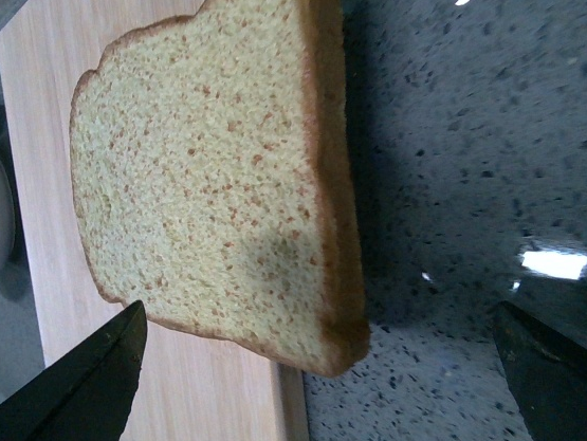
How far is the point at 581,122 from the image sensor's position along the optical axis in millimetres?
95

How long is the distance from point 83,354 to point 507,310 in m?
0.093

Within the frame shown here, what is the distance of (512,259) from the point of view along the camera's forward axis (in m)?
0.108

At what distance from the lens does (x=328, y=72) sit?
0.108 meters

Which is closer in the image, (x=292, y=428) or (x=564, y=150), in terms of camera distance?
(x=564, y=150)

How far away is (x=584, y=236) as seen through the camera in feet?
0.320

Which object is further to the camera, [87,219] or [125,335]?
[87,219]

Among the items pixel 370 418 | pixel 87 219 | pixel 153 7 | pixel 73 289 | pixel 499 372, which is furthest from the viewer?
pixel 73 289

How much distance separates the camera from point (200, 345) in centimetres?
17.2

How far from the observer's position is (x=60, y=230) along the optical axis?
0.833 ft

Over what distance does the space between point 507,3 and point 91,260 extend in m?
0.186

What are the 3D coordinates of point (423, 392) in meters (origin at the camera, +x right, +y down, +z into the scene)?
(0.040, 0.053, 0.130)

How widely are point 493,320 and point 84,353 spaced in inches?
3.77

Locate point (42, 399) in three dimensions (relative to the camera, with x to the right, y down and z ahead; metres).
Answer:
(-0.041, 0.029, 0.066)

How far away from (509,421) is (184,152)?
123mm

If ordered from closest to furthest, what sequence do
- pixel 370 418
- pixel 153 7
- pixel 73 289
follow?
pixel 370 418
pixel 153 7
pixel 73 289

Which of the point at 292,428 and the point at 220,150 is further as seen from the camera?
the point at 292,428

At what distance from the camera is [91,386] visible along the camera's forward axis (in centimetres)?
7.4

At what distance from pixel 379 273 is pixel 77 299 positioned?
199 mm

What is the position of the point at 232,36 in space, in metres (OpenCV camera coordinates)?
(-0.018, -0.053, 0.120)

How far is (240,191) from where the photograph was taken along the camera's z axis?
0.125 metres

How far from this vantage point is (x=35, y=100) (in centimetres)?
25.6

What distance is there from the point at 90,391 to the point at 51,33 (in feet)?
0.750
